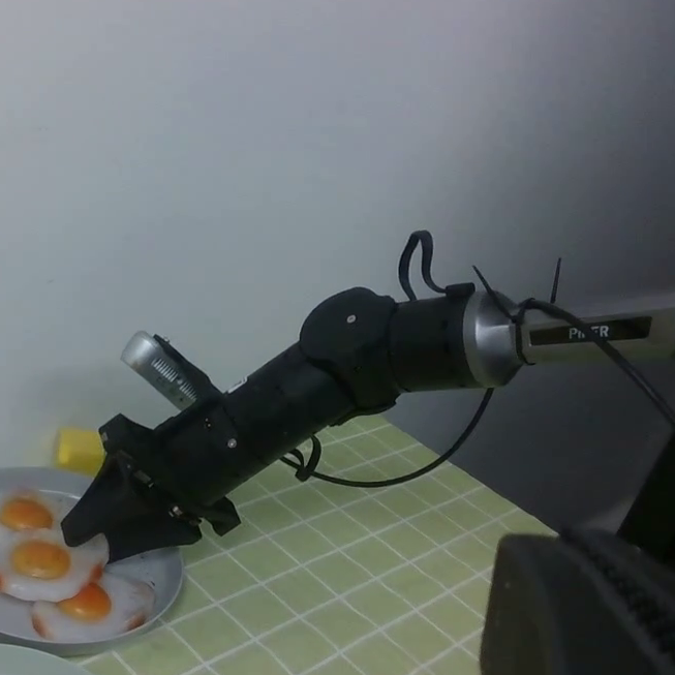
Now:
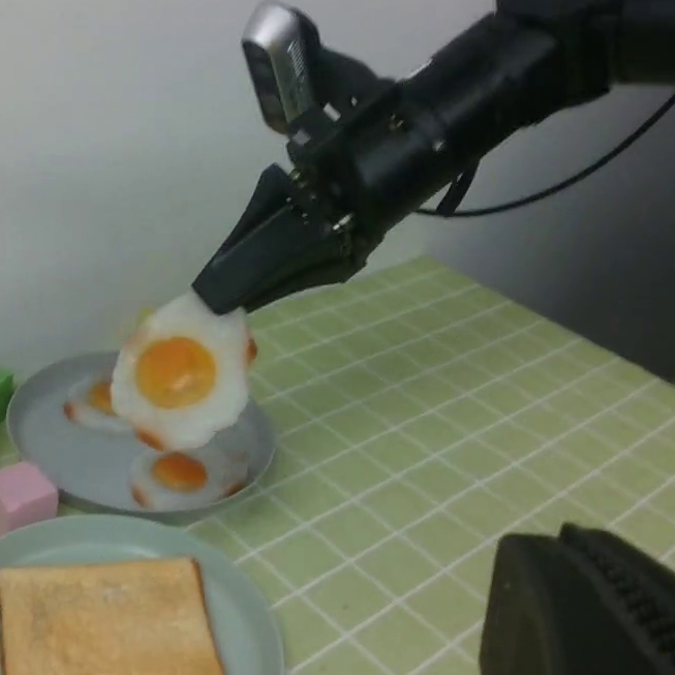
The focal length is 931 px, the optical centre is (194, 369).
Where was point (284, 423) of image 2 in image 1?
[193, 554]
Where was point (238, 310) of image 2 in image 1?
moved
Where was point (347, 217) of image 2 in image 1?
moved
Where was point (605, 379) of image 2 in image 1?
[505, 530]
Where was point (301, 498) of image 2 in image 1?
[203, 635]
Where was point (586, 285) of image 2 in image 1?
[492, 431]
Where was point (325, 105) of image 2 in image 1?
moved
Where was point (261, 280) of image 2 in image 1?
moved
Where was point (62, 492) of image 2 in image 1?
out of view
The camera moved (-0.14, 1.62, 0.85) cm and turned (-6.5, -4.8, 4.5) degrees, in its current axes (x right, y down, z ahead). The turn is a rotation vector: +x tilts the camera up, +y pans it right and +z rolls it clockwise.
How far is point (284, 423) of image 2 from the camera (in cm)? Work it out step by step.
Match in image 1: (193, 554)
Lens distortion: small
With the camera's turn undone = (193, 554) rotated by (6.5, 4.8, -4.5) degrees = (281, 443)
Disparity in y = 443 - 423 = 20 px
Pixels from centre = 443 - 369 = 74 px
Depth = (focal length * move down - pixels from centre * move ahead) / disparity = (931 * 1.62 - 74 * 0.85) / 20 = (1508.22 - 62.9) / 20 = 1445.32 / 20 = 72.3 cm
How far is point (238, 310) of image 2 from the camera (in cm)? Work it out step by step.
Match in image 1: it moved, so can't triangulate
Estimated depth ~ 47.7 cm
